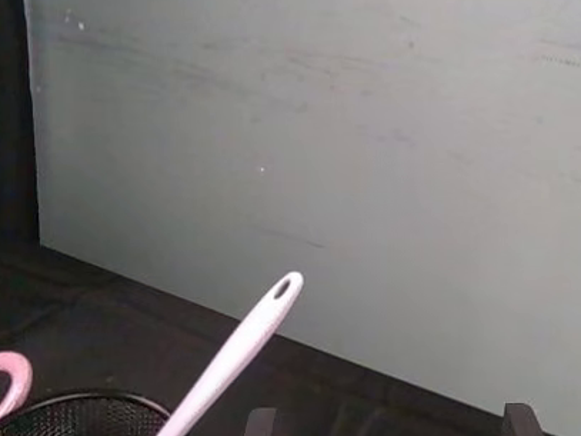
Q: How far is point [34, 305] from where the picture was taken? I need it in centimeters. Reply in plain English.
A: The camera is 50.9 centimetres from point [34, 305].
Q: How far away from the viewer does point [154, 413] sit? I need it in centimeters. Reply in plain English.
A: Point [154, 413] sits about 27.2 centimetres away.
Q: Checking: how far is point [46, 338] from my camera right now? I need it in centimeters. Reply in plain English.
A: Roughly 47.9 centimetres.
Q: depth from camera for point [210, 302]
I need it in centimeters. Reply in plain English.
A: The depth is 95.6 centimetres.
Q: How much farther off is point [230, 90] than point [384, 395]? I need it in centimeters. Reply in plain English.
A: The gap is 35.1 centimetres.
